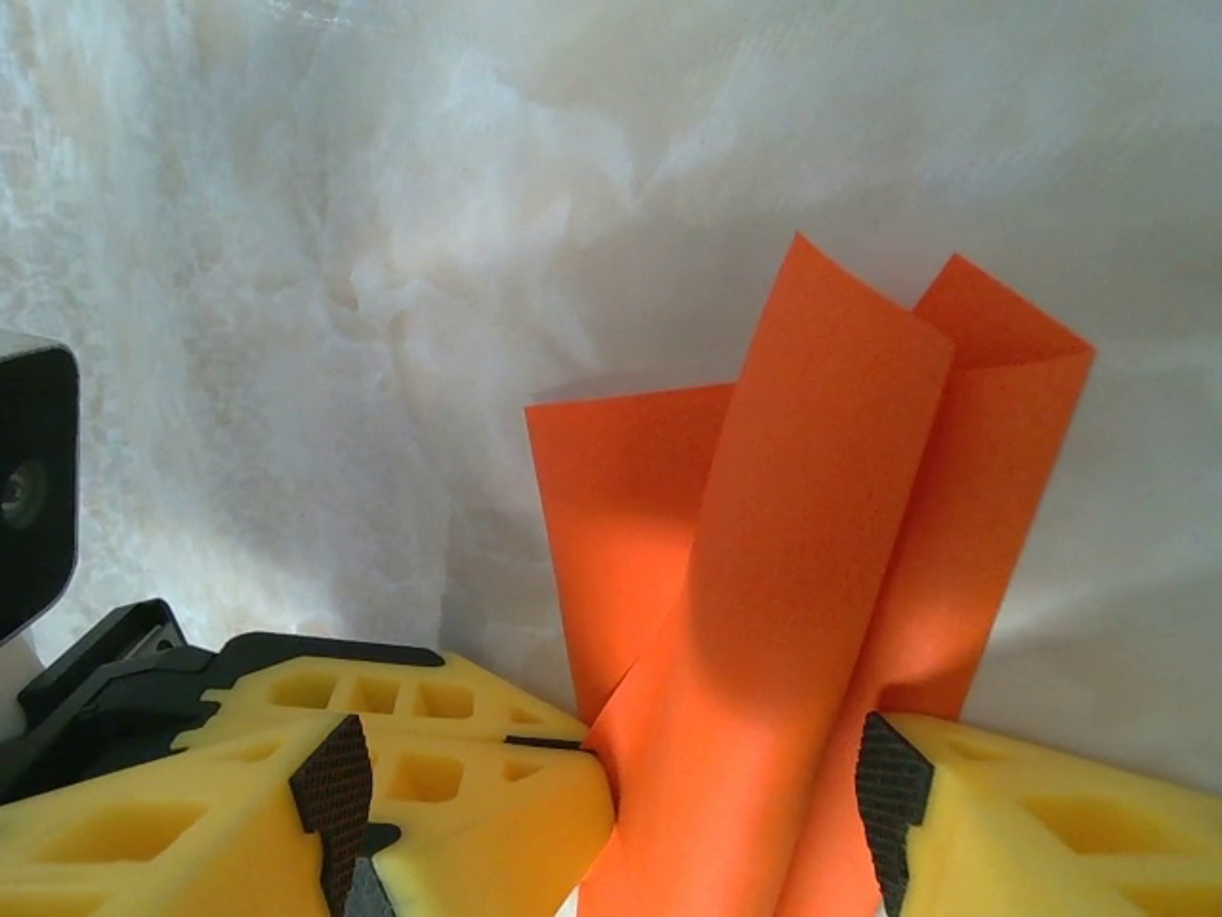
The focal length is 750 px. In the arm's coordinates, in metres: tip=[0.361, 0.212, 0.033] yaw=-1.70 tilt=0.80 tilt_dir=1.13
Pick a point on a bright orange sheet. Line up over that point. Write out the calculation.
Bright orange sheet: at (728, 533)
Spot straight below the gripper: (677, 712)
Offset right in the picture ≈ 0.008 m
Offset up in the picture ≈ 0.026 m
Picture right, in the arm's axes = (cos(yaw), sin(yaw)) = (cos(-1.70), sin(-1.70)) = (-0.129, -0.992)
Picture up, in the arm's axes = (-sin(yaw), cos(yaw)) = (0.992, -0.129)
Move = offset right × picture right + offset up × picture up = 0.008 × (-0.129, -0.992) + 0.026 × (0.992, -0.129) = (0.025, -0.011) m
Target = tip + move = (0.361, 0.212) + (0.025, -0.011) = (0.386, 0.201) m
Length of the move = √(0.025² + (-0.011)²) = 0.027 m
Lined up before moving (within 0.02 m)? 0.027 ≥ 0.02, so no
